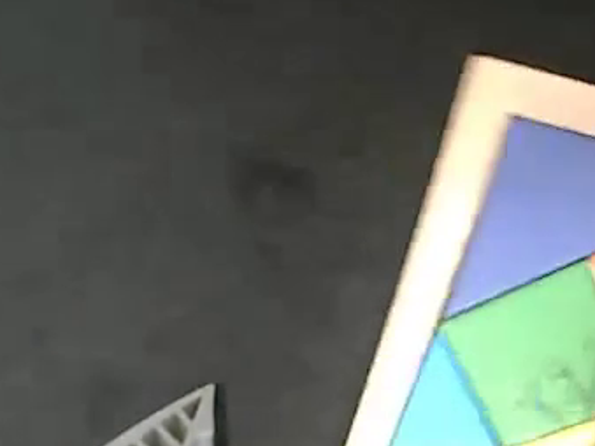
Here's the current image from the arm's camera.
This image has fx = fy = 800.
point-to-point distance point (390, 260)–point (223, 387) (millimeters) ... 53
estimated depth of point (292, 264) (millimeters) ... 184
camera depth of point (336, 366) (millimeters) ... 189
point (390, 260) camera distance (millimeters) ... 180
point (513, 420) depth (millimeters) ... 181
camera depth of point (299, 253) (millimeters) ... 183
